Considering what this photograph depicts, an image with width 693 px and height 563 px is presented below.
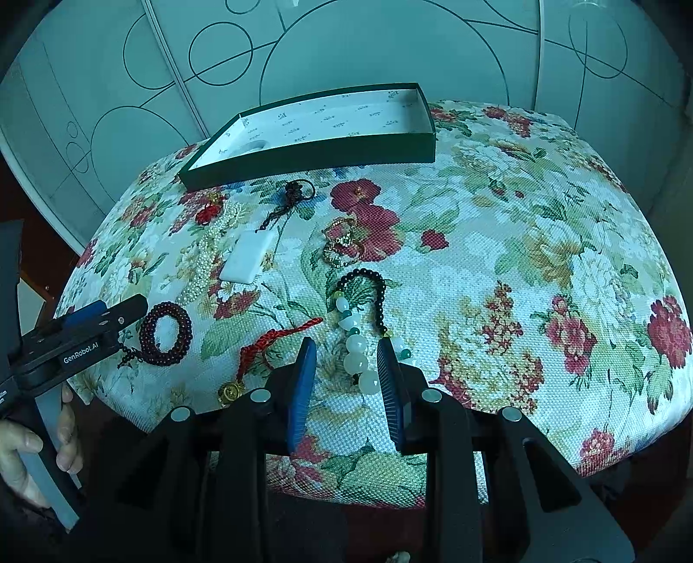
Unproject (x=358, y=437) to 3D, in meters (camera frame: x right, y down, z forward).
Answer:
(0.006, 0.086, 0.127)

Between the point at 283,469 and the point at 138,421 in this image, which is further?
the point at 138,421

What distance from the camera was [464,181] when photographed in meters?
0.226

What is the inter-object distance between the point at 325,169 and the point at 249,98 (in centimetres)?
34.3

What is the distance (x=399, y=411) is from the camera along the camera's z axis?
72 millimetres

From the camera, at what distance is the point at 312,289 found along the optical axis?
0.618ft

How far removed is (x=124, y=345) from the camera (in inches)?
7.56

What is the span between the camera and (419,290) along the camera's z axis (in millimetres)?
172

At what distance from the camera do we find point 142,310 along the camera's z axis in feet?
0.546

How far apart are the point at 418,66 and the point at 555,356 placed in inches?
18.94

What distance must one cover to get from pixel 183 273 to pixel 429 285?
0.224m

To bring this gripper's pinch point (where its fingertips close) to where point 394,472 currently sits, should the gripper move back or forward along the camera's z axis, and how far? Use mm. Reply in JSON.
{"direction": "back", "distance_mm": 18}

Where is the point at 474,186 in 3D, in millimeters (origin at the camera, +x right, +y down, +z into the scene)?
(120, -88, 221)

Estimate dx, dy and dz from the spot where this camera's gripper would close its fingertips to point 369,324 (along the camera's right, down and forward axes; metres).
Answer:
(0.013, -0.009, 0.036)

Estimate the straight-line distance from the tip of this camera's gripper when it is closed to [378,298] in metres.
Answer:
0.052

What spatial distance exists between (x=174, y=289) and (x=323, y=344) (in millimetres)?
164

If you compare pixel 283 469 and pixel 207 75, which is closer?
pixel 283 469

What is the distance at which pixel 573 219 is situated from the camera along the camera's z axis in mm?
181

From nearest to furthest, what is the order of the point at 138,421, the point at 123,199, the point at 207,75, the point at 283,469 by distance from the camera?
the point at 283,469, the point at 138,421, the point at 207,75, the point at 123,199

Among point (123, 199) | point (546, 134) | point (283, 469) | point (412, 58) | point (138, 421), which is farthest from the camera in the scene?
point (123, 199)

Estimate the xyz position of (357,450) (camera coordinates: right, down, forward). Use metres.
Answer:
(0.006, 0.092, 0.123)

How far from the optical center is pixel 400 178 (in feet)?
0.800

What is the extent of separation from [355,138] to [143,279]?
278 millimetres

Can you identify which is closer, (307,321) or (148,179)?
(307,321)

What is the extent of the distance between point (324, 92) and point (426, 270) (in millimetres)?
376

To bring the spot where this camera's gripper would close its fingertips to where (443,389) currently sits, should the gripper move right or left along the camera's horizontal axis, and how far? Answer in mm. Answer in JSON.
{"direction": "right", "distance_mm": 53}

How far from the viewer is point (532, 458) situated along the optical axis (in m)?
0.047
